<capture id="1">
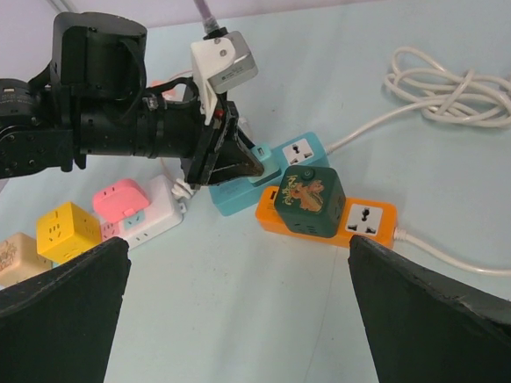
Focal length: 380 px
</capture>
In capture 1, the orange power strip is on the right.
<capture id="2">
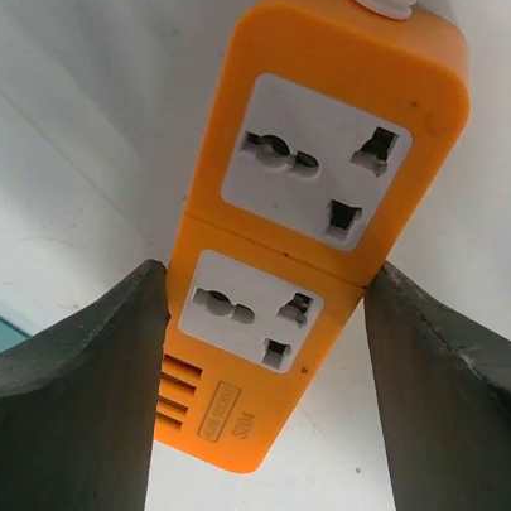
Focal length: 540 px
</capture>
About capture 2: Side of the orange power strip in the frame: right.
